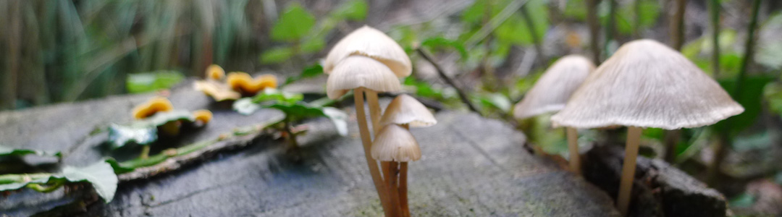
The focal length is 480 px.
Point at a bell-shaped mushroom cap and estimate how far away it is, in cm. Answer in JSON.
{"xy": [646, 92], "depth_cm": 7.9}
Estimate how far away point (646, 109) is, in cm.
7.7
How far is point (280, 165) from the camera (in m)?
0.099
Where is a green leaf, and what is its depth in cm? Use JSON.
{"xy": [145, 129], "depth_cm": 9.8}
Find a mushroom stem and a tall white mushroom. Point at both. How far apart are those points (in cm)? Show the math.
Mushroom stem: at (573, 150), depth: about 9.8 cm
Tall white mushroom: at (557, 95), depth: about 9.8 cm
Offset in the image plane: about 1.2 cm
Depth offset = 9.8 - 9.8 = 0.0 cm
Distance = sqrt(offset in the image plane^2 + depth offset^2) = sqrt(1.2^2 + 0.0^2) = 1.2 cm
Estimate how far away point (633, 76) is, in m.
0.081
